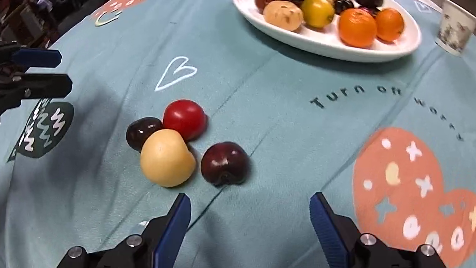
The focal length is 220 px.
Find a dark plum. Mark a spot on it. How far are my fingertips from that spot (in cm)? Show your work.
Where the fingertips would meet: pixel (253, 201), depth ≈ 12.9 cm
Dark plum: pixel (224, 163), depth ≈ 13.5 cm
Ahead = object depth - fingertip depth = 13.5 - 12.9 = 0.6 cm
Right of the fingertips ≈ -1.8 cm
Down from the fingertips ≈ -2.2 cm
Straight-line distance = √(ahead² + right² + down²) = √(0.6² + (-1.8)² + (-2.2)²) = 2.9 cm
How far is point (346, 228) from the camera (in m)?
0.083
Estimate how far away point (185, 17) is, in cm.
26.3
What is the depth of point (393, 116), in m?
0.167
